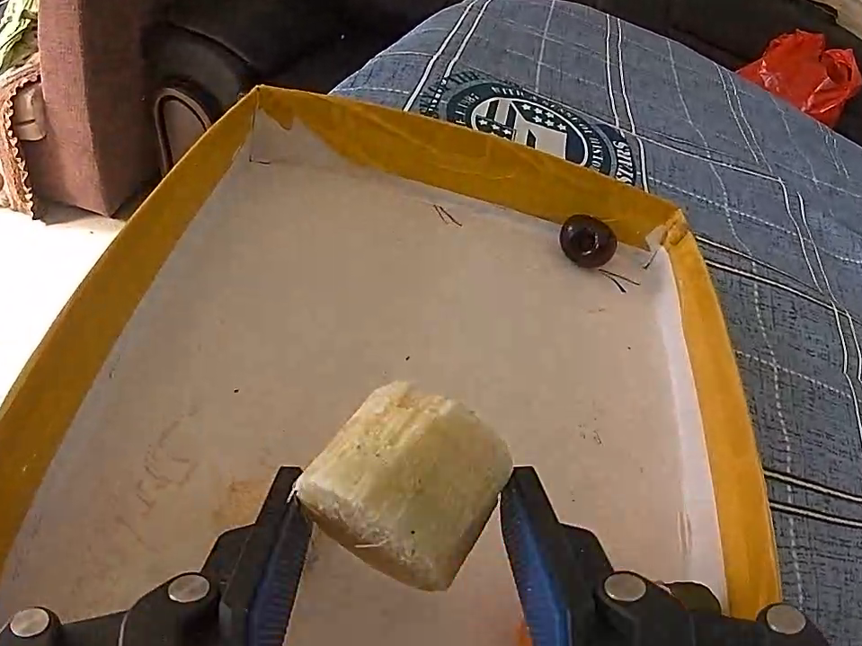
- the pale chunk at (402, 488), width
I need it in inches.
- 1.3 in
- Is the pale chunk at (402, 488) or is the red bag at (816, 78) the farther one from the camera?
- The red bag
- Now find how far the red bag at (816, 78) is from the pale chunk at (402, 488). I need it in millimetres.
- 1225 mm
